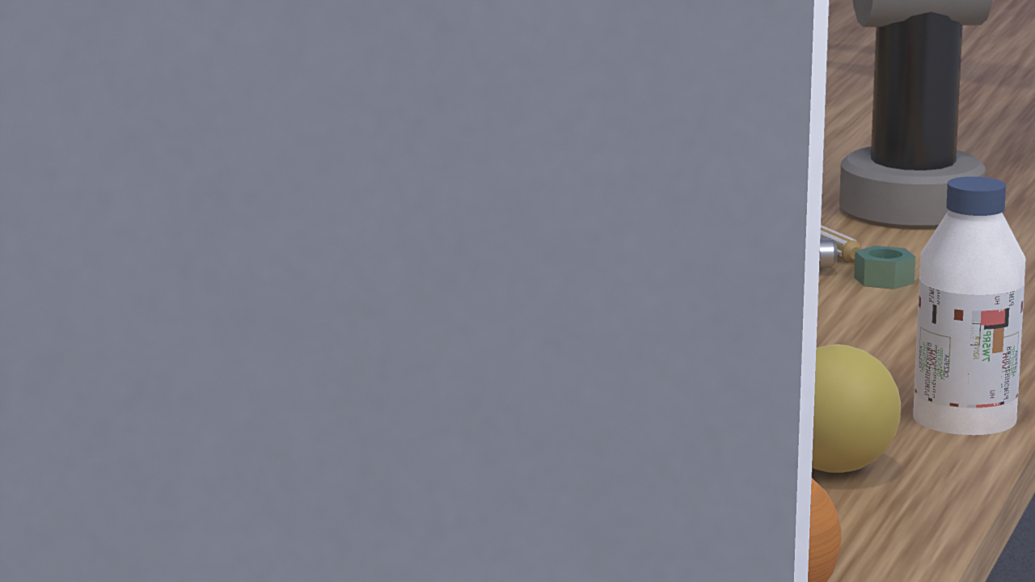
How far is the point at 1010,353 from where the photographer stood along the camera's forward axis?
63.87 inches

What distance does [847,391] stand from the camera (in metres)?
1.54

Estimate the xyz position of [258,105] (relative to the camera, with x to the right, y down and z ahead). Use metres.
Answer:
(-0.091, -0.065, 1.095)

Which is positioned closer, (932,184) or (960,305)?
(960,305)

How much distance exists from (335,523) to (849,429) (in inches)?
18.37

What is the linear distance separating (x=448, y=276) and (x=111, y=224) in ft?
0.43

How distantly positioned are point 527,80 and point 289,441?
16.7cm

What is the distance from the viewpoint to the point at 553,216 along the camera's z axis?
106.9cm

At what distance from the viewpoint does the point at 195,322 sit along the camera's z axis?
112.7 cm

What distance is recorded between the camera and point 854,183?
79.39 inches

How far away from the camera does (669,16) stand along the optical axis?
1.03 m

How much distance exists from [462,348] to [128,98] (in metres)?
0.15

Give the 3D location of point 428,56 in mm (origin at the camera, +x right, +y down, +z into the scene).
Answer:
(-30, -80, 1068)

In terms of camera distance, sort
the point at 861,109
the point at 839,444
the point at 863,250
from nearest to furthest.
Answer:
the point at 839,444 < the point at 863,250 < the point at 861,109

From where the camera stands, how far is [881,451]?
5.104 feet

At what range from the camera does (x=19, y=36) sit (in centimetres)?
111.9

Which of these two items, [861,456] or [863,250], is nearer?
[861,456]
